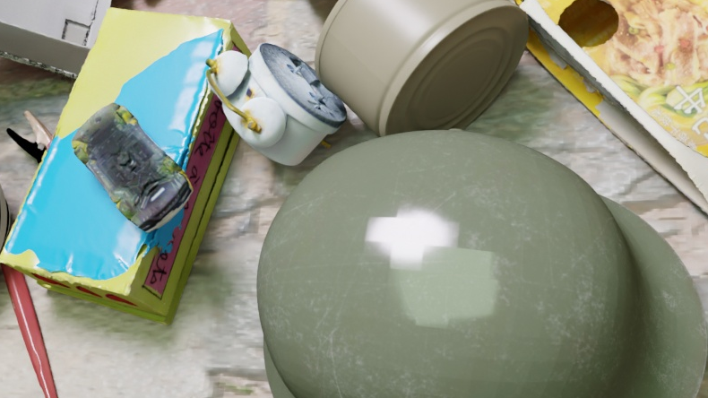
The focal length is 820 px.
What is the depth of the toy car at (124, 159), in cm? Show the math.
Opposite edges: (87, 119), (175, 215)
Physical size ≈ 8.8 cm
Size in pixels = √((175 − 87)² + (215 − 119)²) = 130 px
Distance = focal length × physical size / size in pixels = 820 × 8.8 / 130 = 55.5 cm
